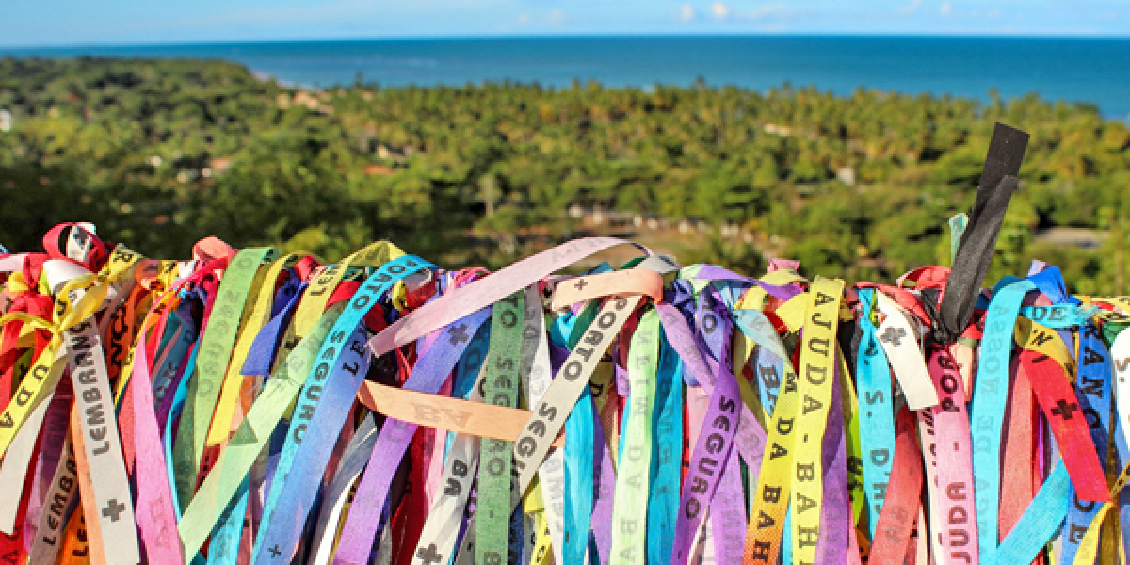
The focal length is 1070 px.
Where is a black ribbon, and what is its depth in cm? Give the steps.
Pixel: (982, 230)
Opposite edges: (946, 341), (1012, 129)
Size in the image = √((1012 - 946)² + (341 - 129)²) = 222 px
Physical size ≈ 6.0 cm
Distance = focal length · physical size / size in the image = 1070 · 6.0 / 222 = 28.9 cm
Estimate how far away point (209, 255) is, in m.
0.348
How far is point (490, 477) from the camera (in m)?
0.311
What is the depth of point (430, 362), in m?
0.314
